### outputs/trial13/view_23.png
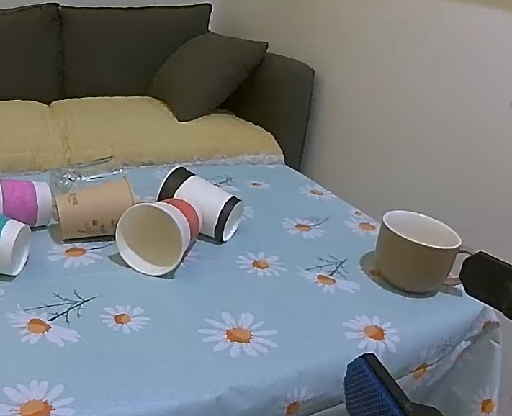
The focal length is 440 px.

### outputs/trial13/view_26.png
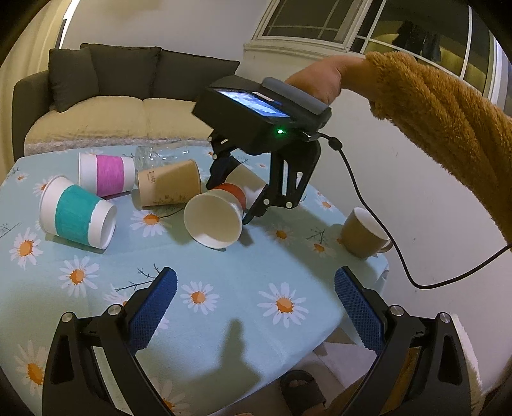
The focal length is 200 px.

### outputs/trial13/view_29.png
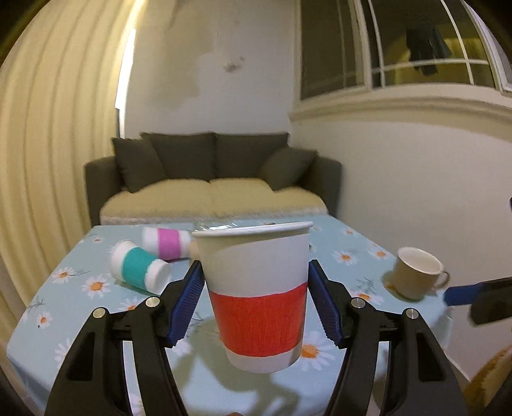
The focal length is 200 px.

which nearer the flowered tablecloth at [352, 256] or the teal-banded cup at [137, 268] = the teal-banded cup
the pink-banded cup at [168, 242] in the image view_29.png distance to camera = 33.5 centimeters
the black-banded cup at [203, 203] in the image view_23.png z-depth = 51.9 centimeters
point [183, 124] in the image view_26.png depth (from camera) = 71.8 centimeters
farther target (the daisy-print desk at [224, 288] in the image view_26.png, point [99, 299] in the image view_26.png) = the daisy-print desk at [224, 288] in the image view_26.png
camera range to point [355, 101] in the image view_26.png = 65.7 centimeters
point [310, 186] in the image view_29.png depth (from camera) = 110.5 centimeters
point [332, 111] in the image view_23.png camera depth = 118.1 centimeters
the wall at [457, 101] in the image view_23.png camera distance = 83.8 centimeters
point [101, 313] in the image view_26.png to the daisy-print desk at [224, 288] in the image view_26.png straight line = 14.2 centimeters
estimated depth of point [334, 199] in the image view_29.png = 102.3 centimeters
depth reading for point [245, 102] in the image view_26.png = 13.6 centimeters
